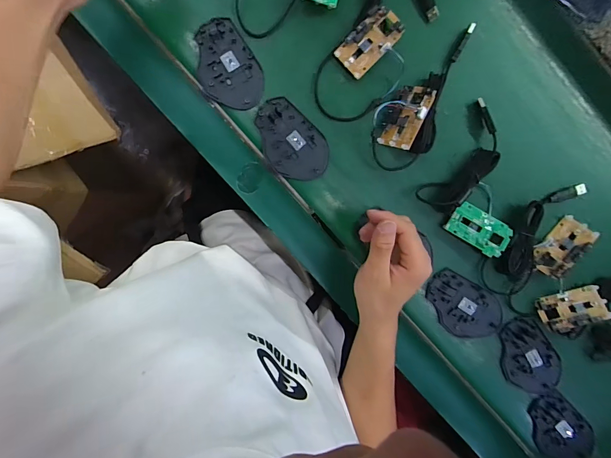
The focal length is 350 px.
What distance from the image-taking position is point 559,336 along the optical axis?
48.6cm

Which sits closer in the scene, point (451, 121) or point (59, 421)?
point (59, 421)

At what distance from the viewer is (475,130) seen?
46.9 cm

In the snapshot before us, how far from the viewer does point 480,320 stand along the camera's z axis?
0.48 metres

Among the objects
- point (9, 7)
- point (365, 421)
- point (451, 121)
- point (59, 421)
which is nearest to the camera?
point (59, 421)

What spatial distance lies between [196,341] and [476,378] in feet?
1.34

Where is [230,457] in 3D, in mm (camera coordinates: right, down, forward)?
(-43, 132, 199)

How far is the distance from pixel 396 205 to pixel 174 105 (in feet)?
1.02

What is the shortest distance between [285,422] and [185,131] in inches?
13.62

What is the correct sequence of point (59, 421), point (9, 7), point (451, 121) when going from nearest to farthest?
point (59, 421)
point (9, 7)
point (451, 121)

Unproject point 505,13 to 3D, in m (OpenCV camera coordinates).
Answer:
(0.253, -0.273, 0.458)

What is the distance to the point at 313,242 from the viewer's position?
457mm

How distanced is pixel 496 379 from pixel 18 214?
1.944ft

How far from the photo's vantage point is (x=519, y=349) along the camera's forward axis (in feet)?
1.61

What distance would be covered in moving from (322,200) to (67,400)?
1.117ft

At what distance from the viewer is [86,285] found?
0.34m

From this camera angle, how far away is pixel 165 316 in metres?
0.27

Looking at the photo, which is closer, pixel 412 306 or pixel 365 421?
pixel 365 421

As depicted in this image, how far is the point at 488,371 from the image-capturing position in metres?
0.49

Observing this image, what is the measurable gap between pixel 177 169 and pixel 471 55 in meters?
0.96

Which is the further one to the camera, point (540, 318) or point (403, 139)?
point (540, 318)

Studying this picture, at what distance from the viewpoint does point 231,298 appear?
409 millimetres

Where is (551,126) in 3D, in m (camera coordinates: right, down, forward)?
(0.326, -0.136, 0.485)
